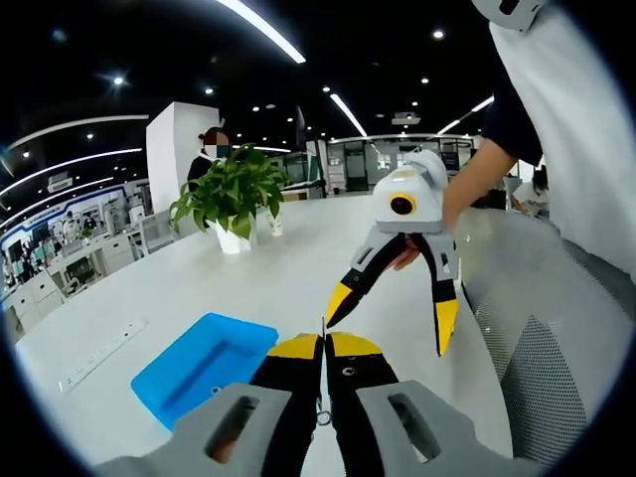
i need the depth for the surface at x=193, y=99
Report lengths in centimetres. Tell me briefly.
The surface at x=193, y=99 sits about 248.8 cm away.

Does the surface at x=279, y=248 sit beyond the 30 cm mark from the camera? Yes or no?
Yes

Which one is farther, camera-wise: the surface at x=240, y=360 or the surface at x=404, y=129? Tell me briefly.
The surface at x=404, y=129.

I need to know if the surface at x=294, y=218 is closer than 200 cm to the camera. Yes or no?
Yes

I want the depth gap: how far behind the surface at x=208, y=193 is the surface at x=414, y=129, in centimetres? Tell me briefly.
It's 429.2 cm deeper.

